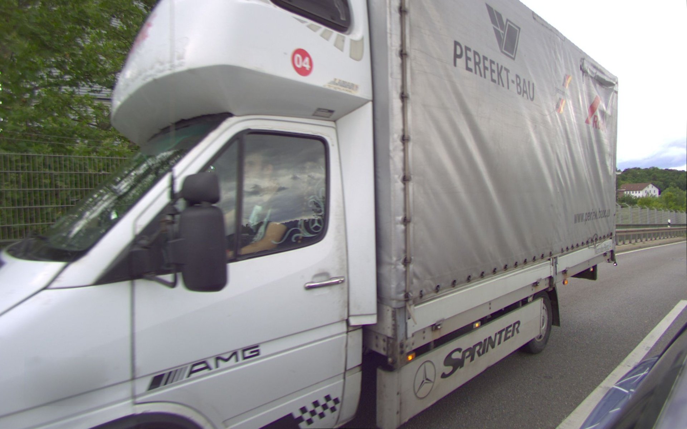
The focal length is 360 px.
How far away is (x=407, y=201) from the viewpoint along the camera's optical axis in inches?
81.2

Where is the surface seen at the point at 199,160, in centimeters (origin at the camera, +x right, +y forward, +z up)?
(-123, 314, 42)

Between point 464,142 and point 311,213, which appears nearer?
point 311,213

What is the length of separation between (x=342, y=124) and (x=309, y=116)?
19 centimetres

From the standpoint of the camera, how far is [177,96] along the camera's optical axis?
1.94m

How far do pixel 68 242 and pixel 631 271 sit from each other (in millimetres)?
12013

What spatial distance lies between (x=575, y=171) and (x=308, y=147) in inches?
124

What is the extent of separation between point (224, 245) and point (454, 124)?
7.55 feet

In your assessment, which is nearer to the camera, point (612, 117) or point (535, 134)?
point (535, 134)

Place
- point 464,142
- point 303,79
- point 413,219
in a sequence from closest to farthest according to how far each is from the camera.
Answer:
point 303,79 < point 413,219 < point 464,142

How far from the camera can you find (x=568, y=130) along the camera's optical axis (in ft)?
12.0

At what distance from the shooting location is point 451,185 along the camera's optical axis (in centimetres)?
214

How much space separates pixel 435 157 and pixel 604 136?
392cm

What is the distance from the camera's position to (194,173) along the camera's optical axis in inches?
64.7

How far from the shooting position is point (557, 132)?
137 inches

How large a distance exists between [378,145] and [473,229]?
0.92 metres

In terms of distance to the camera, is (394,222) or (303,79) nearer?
(303,79)

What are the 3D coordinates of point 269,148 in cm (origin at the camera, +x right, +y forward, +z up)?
(-34, 175, 29)

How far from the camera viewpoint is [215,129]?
2064 millimetres

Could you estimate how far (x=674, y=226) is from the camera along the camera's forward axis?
1022 inches

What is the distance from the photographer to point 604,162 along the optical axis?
4.63 meters

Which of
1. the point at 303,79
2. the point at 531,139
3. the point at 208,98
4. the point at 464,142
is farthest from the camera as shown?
the point at 531,139

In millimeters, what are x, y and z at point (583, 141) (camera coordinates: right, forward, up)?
(2783, 4050, 756)
